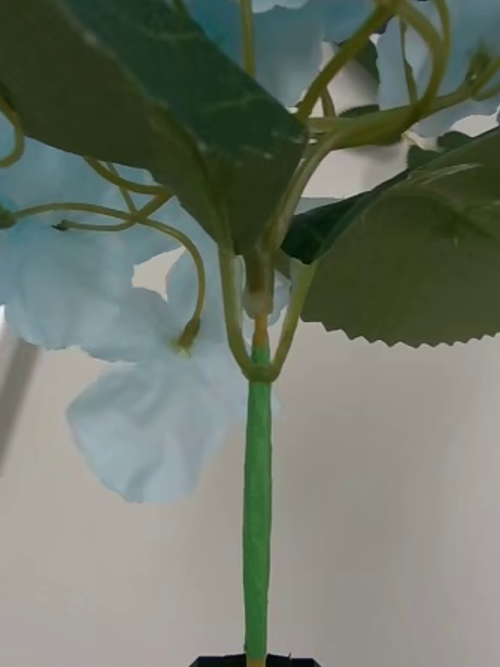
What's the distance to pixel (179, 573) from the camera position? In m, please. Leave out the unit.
0.369
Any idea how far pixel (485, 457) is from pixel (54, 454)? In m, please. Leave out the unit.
0.298
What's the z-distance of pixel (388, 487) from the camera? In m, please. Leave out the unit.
0.399
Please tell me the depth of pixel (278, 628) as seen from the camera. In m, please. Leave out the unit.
0.373
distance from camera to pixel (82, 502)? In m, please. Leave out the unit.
0.368
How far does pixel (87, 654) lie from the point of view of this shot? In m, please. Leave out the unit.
0.354
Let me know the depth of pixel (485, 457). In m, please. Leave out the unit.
0.413
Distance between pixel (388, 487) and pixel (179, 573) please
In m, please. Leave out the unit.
0.153
